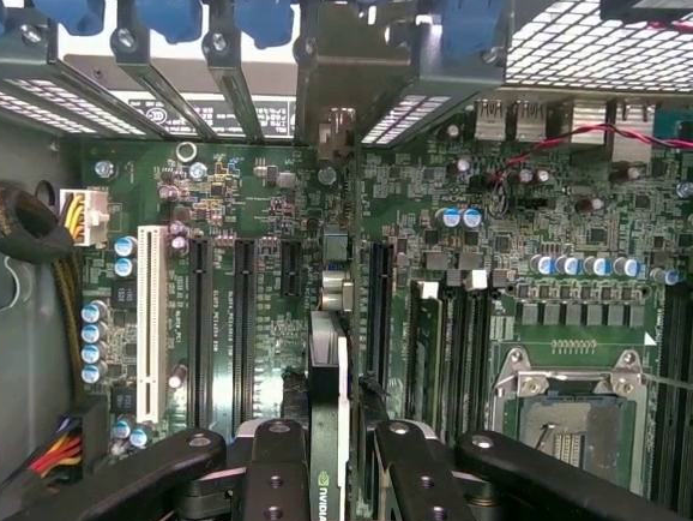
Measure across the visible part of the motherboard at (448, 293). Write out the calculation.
Physical size ≈ 28.3 cm
Opposite edges: (85, 265), (684, 312)
Apparent size = √((684 − 85)² + (312 − 265)²) = 601 px
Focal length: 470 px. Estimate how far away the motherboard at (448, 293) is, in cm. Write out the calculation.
Distance from the camera = focal length × physical size / apparent size = 470 × 28.3 / 601 = 22.1 cm
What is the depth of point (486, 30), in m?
0.096
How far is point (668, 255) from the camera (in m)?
0.224
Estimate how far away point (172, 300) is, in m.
0.215
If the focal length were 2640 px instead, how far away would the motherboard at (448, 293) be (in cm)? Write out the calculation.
Distance from the camera = focal length × physical size / apparent size = 2640 × 28.3 / 601 = 124.3 cm
